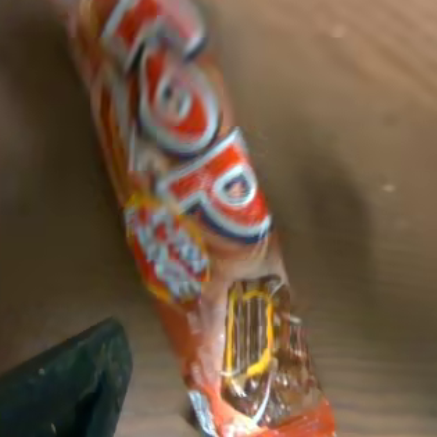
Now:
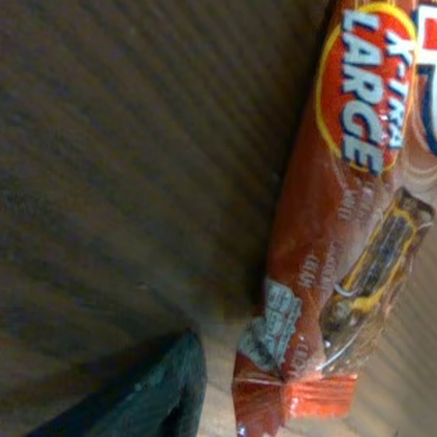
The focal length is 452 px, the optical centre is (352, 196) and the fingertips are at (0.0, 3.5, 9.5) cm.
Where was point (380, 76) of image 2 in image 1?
[158, 242]
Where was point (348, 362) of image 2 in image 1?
[284, 406]
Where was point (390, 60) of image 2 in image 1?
[158, 228]
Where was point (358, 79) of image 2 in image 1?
[150, 252]
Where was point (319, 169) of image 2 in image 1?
[170, 313]
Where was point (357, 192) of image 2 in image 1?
[195, 310]
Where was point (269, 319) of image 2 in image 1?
[199, 417]
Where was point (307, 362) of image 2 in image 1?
[233, 429]
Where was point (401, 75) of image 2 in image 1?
[169, 232]
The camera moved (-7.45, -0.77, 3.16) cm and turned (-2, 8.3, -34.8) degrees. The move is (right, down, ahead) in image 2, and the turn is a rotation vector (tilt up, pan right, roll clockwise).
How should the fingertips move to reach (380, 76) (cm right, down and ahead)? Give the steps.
Same point in image 1: (158, 242)
Lens distortion: small
Without the rotation = (158, 242) rotated by (2, -8.3, 34.8) degrees = (92, 81)
Parallax in x = 92 − 380 = -288 px
Pixels from centre = 92 − 352 = -260 px
Depth = (focal length × move right − pixels from centre × move ahead) ÷ parallax = (452 × (-7.45) − (-260) × 3.16) ÷ (-288) = (-3367.4 − (-821.6)) ÷ (-288) = -2545.8 ÷ (-288) = 8.8 cm
Right of the camera = (x − centre x) × depth ÷ focal length = (380 − 352) × 8.8 ÷ 452 = 0.5 cm
Down from the camera = (y − centre y) × depth ÷ focal length = (76 − 196) × 8.8 ÷ 452 = -2.3 cm
From the fingertips = (right, down, depth) − fingertips = (0.5, -2.3, 8.8) − (0.0, 3.5, 9.5) = (0.5, -5.8, -0.7) cm
Between the fingers? no
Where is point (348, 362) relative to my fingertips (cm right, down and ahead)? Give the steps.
Same point in image 1: (284, 406)
Lens distortion: small
Without the rotation = (284, 406) rotated by (2, -8.3, 34.8) degrees = (111, 300)
Parallax in x = 111 − 348 = -237 px
Pixels from centre = 111 − 352 = -241 px
Depth = (focal length × move right − pixels from centre × move ahead) ÷ parallax = (452 × (-7.45) − (-241) × 3.16) ÷ (-237) = (-3367.4 − (-761.56)) ÷ (-237) = -2605.84 ÷ (-237) = 11.0 cm
Right of the camera = (x − centre x) × depth ÷ focal length = (348 − 352) × 11.0 ÷ 452 = -0.1 cm
Down from the camera = (y − centre y) × depth ÷ focal length = (362 − 196) × 11.0 ÷ 452 = 4.0 cm
From the fingertips = (right, down, depth) − fingertips = (-0.1, 4.0, 11.0) − (0.0, 3.5, 9.5) = (-0.1, 0.5, 1.5) cm
Between the fingers? maybe
